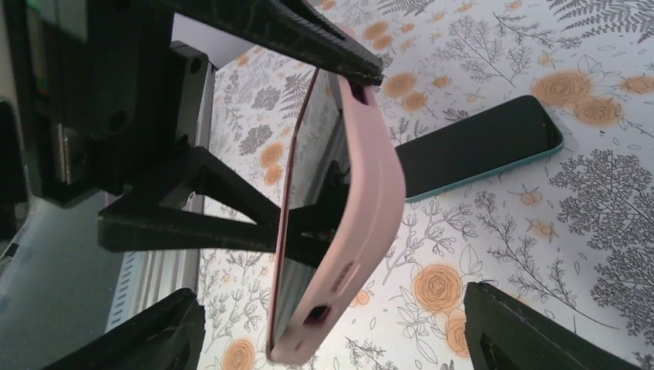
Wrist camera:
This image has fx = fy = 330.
Operator: how far between pixel (x=150, y=239) and pixel (x=162, y=69)
Measure in centimetres. Just the number.
Robot: 7
Operator: What distance is there between pixel (x=101, y=129) and the teal case at (x=480, y=146)? Measure in centimetres. Just the number.
Robot: 30
Operator: What depth would a depth sensor at the camera report for the teal case at (x=480, y=146)? Measure in centimetres. Just the number.
Robot: 31
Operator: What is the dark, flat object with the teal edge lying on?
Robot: It is lying on a white surface with a floral and leaf pattern.
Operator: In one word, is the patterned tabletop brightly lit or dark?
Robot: Bright
Operator: Please estimate how far the pink case at (x=369, y=207) lies from pixel (x=169, y=203). Measure in centimetres. Just the number.
Robot: 11
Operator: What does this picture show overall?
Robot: A black gripper holds a bent pink phone case above a floral-patterned surface, where a dark phone-like object with a teal edge lies.
